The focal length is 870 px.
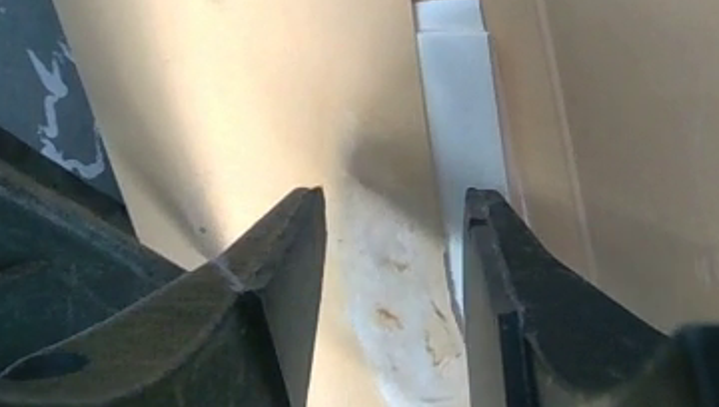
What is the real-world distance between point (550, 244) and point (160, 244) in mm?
99

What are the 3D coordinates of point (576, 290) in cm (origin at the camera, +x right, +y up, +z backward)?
(2.4, -0.9, -9.6)

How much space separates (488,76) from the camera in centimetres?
14.1

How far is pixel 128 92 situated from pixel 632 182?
0.360 feet

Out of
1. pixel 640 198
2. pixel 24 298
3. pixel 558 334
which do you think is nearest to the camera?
pixel 558 334

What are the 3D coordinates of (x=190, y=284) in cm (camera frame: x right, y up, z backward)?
(-1.9, -0.9, -10.2)

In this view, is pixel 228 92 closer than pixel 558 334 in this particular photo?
No

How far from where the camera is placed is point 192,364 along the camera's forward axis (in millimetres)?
76

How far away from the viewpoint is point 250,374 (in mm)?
95

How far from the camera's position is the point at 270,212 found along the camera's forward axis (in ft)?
0.424

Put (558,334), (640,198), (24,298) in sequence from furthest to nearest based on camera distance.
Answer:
1. (24,298)
2. (640,198)
3. (558,334)

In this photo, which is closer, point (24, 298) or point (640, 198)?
point (640, 198)

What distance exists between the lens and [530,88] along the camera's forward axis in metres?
0.138

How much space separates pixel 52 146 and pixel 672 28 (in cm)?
15.5

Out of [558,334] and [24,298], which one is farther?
[24,298]

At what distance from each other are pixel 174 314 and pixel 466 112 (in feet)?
0.232

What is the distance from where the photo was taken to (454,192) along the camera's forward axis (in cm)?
15.5

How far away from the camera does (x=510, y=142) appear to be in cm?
14.5

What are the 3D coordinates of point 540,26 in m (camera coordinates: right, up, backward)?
(0.029, 0.028, -0.133)

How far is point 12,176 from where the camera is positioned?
15.3 cm

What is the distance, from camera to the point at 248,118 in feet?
0.573

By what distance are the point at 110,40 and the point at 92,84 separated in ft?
0.046

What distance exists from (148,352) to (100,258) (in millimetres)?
90
